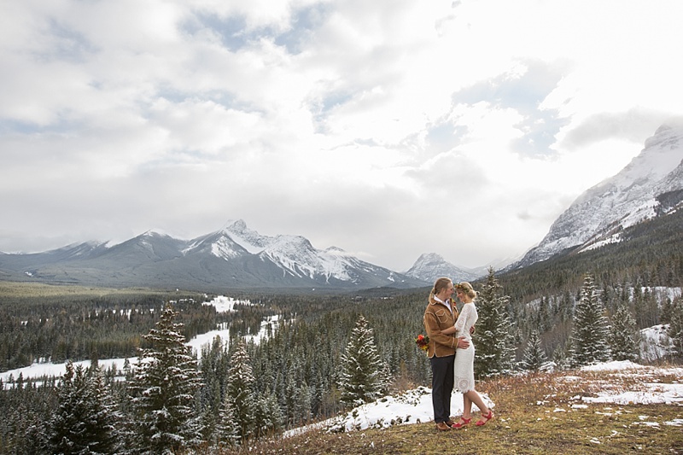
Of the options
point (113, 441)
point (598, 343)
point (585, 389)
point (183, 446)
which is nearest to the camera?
point (585, 389)

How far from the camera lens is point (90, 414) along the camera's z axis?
21.0 m

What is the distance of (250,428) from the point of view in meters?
31.9

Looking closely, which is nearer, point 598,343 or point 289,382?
point 598,343

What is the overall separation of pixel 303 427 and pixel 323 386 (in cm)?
6369

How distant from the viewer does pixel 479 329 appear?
28703 millimetres

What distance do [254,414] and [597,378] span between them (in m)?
30.7

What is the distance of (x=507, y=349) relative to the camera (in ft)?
98.0

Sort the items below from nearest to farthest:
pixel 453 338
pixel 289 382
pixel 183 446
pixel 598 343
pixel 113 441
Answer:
pixel 453 338 → pixel 183 446 → pixel 113 441 → pixel 598 343 → pixel 289 382

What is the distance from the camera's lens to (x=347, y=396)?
3058 cm

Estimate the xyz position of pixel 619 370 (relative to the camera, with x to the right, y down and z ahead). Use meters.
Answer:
(13.13, 6.73, 16.88)

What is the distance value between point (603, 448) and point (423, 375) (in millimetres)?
68929

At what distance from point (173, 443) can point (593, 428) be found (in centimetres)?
1969

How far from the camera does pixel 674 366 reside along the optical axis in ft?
57.5

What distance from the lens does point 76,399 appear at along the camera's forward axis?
816 inches

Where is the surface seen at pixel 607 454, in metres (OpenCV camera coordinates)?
(3.92, 3.34, 5.26)

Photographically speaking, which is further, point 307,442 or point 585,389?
point 585,389

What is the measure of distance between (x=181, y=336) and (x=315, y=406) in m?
55.7

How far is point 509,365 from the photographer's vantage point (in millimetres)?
32938

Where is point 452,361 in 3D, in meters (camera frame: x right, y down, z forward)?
(2.30, 2.77, 7.38)

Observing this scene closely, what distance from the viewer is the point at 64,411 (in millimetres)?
20594

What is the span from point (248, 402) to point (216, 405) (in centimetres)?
3933

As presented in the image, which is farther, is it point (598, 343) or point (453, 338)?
point (598, 343)
